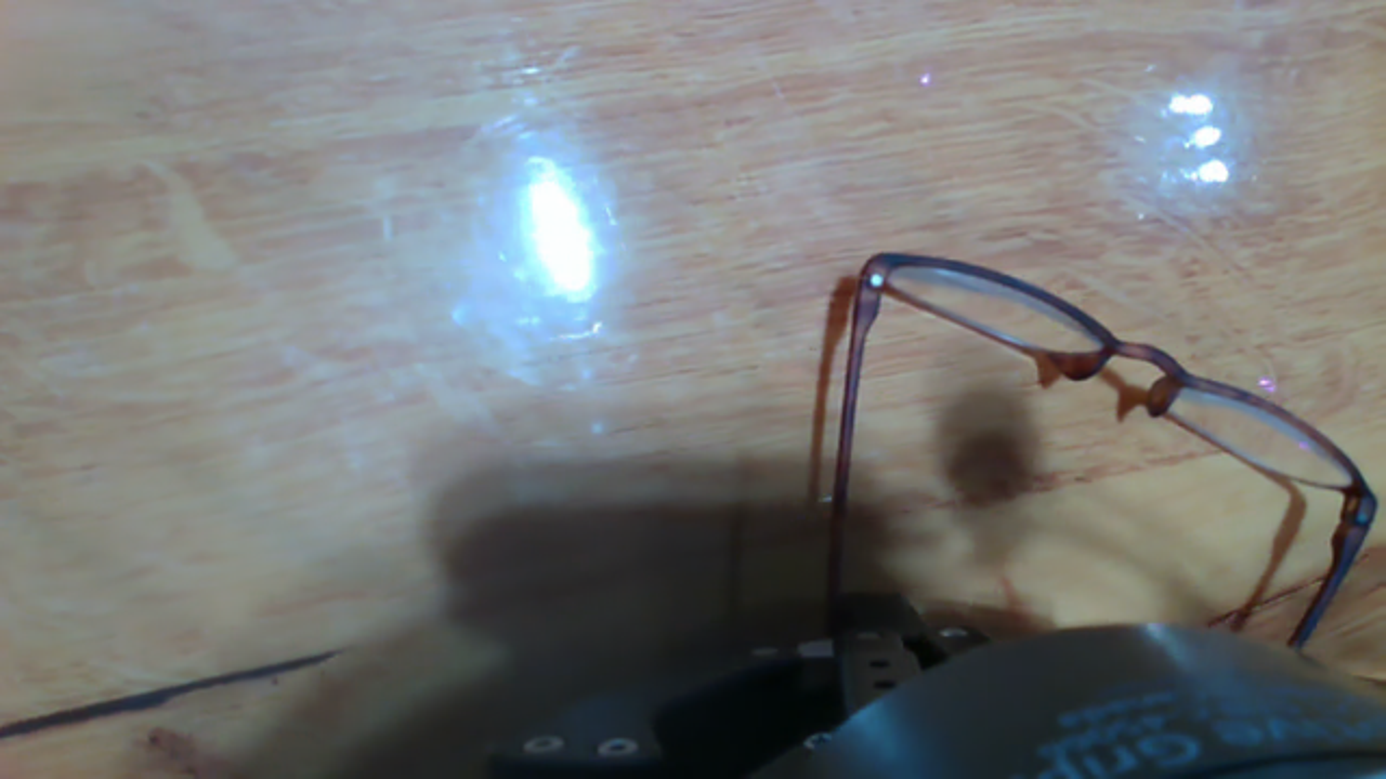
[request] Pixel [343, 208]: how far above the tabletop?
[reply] It's 0.000 metres up.
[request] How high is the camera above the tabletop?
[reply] It's 0.213 metres up.
